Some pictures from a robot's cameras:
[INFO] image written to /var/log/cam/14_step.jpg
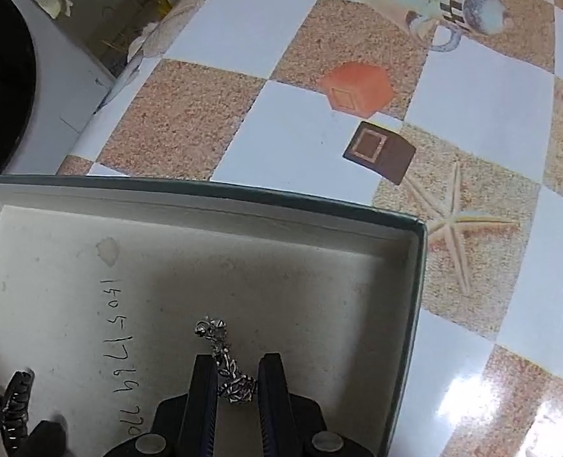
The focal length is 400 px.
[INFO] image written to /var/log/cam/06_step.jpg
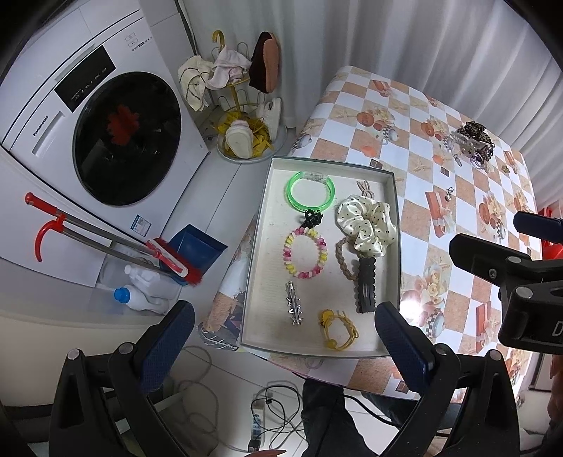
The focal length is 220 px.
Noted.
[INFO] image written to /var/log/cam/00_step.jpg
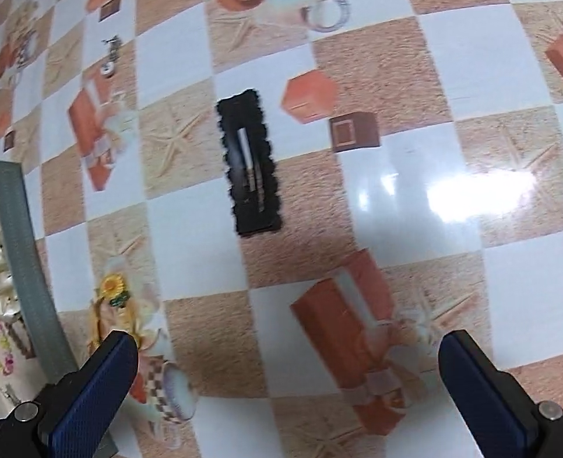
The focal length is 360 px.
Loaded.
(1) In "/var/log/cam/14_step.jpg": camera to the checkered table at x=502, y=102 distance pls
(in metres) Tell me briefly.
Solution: Roughly 0.149 m from the viewpoint.
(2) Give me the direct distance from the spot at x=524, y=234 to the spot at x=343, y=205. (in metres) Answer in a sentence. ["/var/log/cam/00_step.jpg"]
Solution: They're about 0.098 m apart.
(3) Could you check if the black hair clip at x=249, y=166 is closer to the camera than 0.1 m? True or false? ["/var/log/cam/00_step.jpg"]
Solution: False.
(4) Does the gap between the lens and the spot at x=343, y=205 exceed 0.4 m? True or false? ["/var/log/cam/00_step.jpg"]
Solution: False.
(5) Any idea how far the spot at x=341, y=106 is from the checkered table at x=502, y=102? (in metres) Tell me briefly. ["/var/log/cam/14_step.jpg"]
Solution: About 0.073 m apart.
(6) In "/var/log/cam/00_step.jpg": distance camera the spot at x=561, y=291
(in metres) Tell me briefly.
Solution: Somewhere near 0.143 m.
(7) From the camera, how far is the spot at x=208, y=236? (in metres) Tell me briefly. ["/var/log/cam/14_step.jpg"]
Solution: 0.148 m.
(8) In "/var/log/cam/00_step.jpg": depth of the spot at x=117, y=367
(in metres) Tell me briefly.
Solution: Estimated at 0.090 m.
